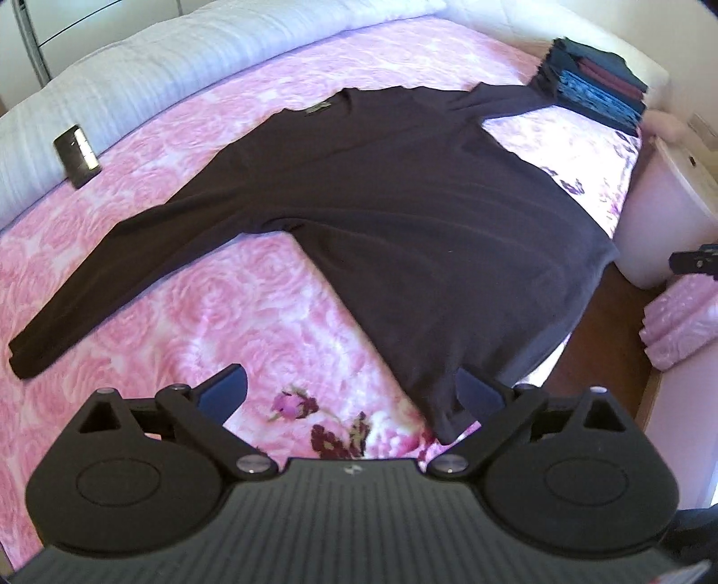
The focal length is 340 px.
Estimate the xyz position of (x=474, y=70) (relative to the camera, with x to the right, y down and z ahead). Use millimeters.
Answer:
(340, -655, 768)

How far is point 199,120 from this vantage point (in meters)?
0.594

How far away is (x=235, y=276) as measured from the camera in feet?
1.337

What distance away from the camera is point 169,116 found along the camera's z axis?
0.608 metres

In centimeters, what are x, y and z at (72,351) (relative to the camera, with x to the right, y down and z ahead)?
(-40.3, 7.8, 34.0)

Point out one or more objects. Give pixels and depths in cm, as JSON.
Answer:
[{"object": "dark long-sleeved sweater", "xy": [404, 216], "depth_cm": 45.2}]

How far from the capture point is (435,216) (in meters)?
0.456

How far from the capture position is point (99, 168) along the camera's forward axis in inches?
20.36

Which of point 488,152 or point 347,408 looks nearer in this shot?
point 347,408

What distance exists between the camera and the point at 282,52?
2.451ft

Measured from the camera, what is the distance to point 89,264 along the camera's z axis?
40.6cm

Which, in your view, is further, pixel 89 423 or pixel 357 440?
pixel 357 440

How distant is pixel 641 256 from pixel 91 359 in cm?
157.0

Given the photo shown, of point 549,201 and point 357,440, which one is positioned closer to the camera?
point 357,440

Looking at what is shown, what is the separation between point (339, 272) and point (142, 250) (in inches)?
11.76

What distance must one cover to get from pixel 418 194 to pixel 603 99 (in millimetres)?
744

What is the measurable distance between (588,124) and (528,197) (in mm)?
509

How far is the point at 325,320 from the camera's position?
380 mm
